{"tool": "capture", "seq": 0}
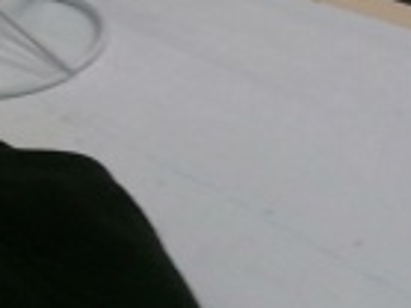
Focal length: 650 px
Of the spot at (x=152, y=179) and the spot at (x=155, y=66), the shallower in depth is the spot at (x=152, y=179).
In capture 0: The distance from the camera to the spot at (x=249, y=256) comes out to 26 centimeters.
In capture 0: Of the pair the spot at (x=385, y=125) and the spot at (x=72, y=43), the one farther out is the spot at (x=72, y=43).
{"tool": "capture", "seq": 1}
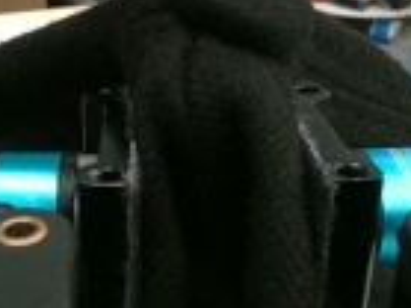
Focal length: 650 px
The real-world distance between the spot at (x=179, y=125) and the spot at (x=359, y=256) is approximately 3 centimeters.
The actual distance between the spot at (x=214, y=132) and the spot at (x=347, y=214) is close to 2 centimeters.
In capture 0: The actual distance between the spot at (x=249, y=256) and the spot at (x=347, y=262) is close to 4 centimeters.
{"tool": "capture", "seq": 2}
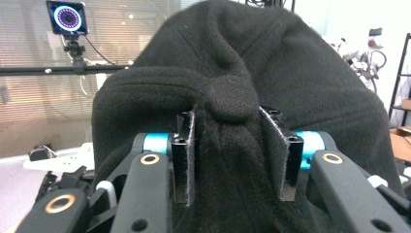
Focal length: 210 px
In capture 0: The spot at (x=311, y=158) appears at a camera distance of 31 centimeters.
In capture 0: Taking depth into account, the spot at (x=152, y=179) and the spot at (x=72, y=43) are 14 centimeters apart.
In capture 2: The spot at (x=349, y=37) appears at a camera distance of 295 centimeters.
